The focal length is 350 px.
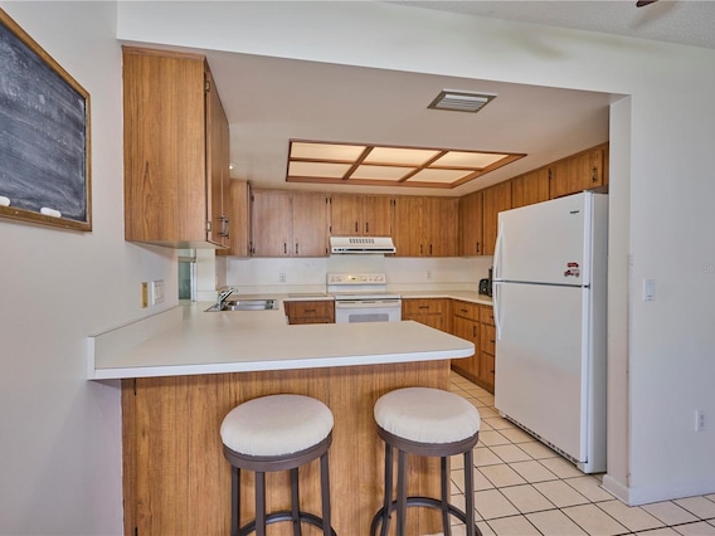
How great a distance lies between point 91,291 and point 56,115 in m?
0.54

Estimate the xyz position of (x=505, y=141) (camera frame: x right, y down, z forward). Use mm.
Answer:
(1062, -912, 2584)

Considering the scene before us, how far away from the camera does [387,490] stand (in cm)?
137

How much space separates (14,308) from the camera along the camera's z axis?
80cm

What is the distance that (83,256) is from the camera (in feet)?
3.61

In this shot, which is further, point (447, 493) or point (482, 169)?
point (482, 169)

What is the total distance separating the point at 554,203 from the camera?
241cm

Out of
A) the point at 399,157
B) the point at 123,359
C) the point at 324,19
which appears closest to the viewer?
the point at 123,359

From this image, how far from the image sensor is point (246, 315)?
7.84 feet

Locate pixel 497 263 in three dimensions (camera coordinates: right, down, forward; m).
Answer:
(1.16, -0.04, 2.98)

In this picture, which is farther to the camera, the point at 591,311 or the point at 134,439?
the point at 591,311

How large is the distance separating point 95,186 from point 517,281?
266cm

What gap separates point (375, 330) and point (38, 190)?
1.34m

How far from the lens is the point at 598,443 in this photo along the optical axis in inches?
87.2

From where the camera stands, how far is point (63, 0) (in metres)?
1.02

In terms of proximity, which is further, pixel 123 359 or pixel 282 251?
pixel 282 251

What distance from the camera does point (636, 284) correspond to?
1.94 meters

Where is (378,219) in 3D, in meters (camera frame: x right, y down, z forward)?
(0.26, -0.63, 4.59)

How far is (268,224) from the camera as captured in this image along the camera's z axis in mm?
4259

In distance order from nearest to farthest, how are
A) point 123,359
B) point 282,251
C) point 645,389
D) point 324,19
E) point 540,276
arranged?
point 123,359
point 324,19
point 645,389
point 540,276
point 282,251

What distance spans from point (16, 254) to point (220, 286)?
3.08 meters

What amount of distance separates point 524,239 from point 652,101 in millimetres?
1052

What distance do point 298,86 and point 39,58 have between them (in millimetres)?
1081
